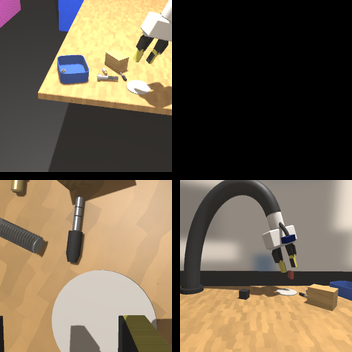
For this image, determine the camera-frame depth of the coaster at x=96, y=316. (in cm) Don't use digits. twenty-one centimetres
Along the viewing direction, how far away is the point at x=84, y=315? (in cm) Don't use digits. twenty-two centimetres
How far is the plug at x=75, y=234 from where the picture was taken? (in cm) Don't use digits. twenty-one centimetres
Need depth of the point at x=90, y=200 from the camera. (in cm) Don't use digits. twenty-two centimetres
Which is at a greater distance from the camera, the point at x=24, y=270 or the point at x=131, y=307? the point at x=24, y=270
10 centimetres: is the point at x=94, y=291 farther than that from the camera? yes
